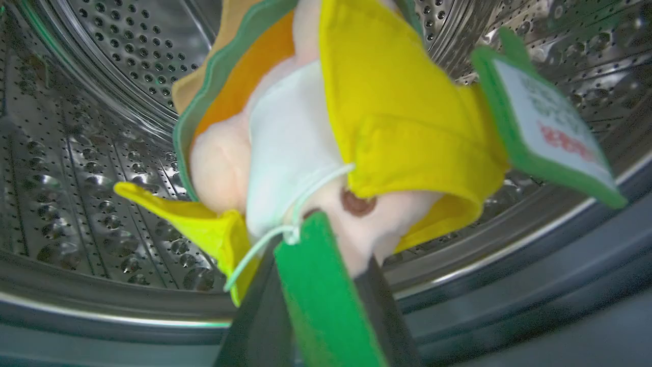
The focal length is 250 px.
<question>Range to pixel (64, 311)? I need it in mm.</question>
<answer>100</answer>
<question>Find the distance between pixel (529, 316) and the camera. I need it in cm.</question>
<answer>9.3</answer>
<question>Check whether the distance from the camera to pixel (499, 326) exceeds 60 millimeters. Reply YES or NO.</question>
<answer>YES</answer>
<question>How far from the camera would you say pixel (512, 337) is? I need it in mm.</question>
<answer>93</answer>
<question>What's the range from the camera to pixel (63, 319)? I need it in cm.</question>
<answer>9.9</answer>
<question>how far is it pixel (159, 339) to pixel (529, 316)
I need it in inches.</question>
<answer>6.2</answer>
